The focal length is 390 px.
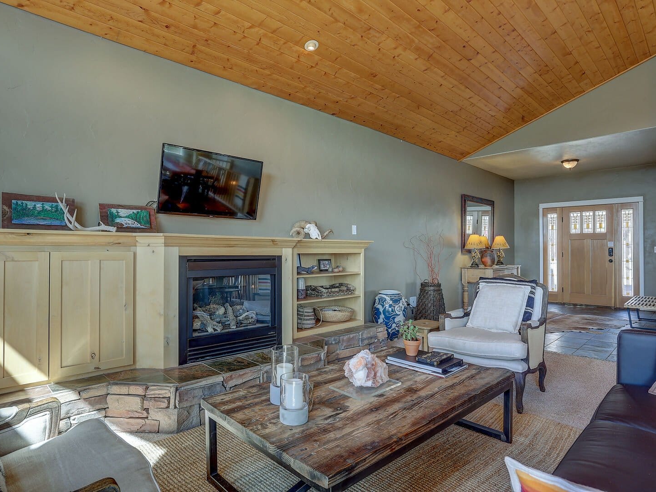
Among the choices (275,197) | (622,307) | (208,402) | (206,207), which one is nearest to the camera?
(208,402)

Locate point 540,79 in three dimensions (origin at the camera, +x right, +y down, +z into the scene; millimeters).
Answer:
(2411, -1883, 4517)

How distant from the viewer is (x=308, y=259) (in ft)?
13.5

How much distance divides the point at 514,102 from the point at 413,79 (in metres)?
1.72

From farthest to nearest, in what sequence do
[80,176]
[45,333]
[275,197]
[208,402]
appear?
[275,197]
[80,176]
[45,333]
[208,402]

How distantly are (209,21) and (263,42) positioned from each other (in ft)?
1.47

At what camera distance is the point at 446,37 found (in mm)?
3449

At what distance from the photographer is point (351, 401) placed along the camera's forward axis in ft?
5.76

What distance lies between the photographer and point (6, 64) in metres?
2.39

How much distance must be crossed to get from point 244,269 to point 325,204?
1453 mm

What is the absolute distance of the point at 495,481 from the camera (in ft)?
6.08

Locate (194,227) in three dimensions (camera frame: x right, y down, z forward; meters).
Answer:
(-1.09, -0.15, 3.21)

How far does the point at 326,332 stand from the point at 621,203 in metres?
6.17

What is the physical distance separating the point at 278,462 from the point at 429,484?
915 mm

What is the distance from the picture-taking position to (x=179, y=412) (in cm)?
234

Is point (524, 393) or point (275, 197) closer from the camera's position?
point (524, 393)

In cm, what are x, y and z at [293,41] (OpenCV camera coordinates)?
(-28, -161, 310)

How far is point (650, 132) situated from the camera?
4.71 meters

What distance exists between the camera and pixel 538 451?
2134 mm

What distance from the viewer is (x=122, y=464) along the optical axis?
129 cm

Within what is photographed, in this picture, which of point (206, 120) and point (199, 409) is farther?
point (206, 120)

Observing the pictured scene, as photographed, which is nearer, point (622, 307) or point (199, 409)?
point (199, 409)

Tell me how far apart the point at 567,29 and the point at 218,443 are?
14.9 ft
